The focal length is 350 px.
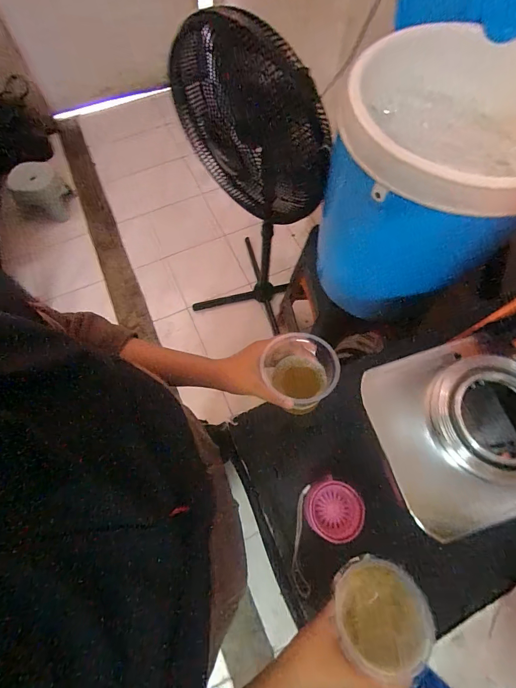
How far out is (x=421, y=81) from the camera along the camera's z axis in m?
0.562

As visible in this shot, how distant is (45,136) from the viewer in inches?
73.04

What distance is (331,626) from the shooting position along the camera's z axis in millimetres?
366

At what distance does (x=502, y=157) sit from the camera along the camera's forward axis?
0.583 meters

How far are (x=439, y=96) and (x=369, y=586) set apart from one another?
70.8 cm

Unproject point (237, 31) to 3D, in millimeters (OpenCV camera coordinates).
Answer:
(-36, -536, 575)

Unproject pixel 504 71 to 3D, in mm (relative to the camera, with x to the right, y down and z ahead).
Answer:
(370, -412, 528)

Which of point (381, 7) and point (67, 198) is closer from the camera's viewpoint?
point (381, 7)

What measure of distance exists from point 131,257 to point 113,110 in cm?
130.5

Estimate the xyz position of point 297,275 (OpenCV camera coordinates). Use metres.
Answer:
(0.128, -0.232, 1.168)

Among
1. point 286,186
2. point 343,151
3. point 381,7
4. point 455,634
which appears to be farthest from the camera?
point 286,186

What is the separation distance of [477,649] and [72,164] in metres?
2.372

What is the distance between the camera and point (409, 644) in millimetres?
350

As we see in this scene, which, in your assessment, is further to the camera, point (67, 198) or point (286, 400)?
point (67, 198)

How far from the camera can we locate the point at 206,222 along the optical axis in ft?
5.630

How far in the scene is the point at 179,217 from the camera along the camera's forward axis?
5.807 feet

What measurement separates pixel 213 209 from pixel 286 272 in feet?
1.637

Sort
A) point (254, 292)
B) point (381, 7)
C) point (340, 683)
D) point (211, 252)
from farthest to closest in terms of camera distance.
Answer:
point (211, 252) > point (254, 292) > point (381, 7) > point (340, 683)

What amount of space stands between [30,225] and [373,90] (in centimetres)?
181.1

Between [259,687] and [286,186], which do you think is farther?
[286,186]

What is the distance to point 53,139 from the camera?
71.12 inches

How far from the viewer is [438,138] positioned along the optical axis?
0.612m

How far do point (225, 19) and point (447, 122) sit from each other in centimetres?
41.3
